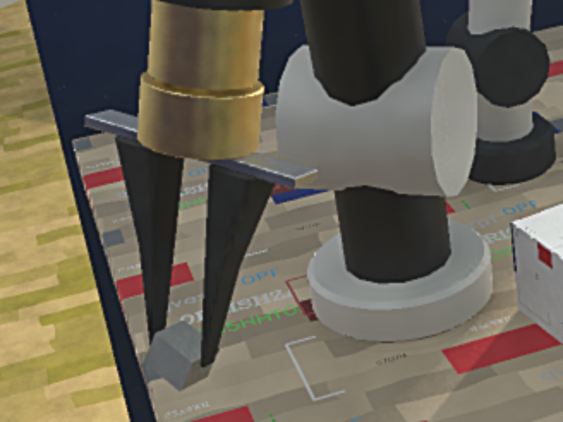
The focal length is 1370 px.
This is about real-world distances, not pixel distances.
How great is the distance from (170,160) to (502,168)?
0.53m

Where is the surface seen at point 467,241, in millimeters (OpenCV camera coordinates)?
(142, 23, 1042)

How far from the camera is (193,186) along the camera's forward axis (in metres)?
1.29

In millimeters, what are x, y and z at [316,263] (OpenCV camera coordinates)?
(27, 40, 1048)

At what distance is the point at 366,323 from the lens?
99.1cm

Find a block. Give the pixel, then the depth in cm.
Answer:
[177, 355], 72.8 cm

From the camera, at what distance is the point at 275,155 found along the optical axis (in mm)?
1324

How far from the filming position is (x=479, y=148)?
1186mm

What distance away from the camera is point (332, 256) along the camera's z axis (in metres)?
1.05

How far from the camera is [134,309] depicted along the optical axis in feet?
3.61

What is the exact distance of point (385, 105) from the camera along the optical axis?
36.64 inches

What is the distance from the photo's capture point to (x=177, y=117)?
0.67 metres
